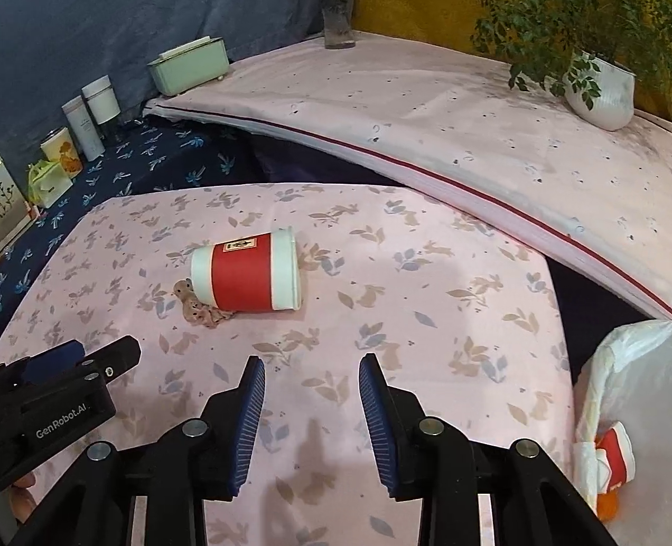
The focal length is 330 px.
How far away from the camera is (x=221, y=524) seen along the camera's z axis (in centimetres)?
15.6

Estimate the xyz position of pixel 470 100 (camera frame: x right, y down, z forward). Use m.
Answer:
(0.230, -0.290, 0.463)

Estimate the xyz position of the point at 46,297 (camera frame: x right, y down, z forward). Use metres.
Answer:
(-0.402, 0.029, 0.322)

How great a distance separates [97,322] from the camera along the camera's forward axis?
27.7 cm

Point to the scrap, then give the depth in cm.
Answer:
(198,311), 26.1 cm

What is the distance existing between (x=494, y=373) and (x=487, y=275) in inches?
3.66

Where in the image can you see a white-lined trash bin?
(669, 431)

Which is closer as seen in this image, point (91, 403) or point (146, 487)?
point (146, 487)

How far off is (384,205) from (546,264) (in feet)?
0.593

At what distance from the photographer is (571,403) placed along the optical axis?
0.610 feet

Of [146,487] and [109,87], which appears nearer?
[146,487]

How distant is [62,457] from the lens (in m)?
0.178

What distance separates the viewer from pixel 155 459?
60mm

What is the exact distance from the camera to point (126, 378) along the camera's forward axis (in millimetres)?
232

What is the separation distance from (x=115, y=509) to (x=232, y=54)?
1111 mm

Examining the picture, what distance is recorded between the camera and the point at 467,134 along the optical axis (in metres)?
0.376

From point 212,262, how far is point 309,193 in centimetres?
16.3

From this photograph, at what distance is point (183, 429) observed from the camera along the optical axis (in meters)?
0.072

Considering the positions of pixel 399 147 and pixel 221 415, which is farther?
pixel 399 147

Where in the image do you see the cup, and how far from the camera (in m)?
[248,273], 0.245 m
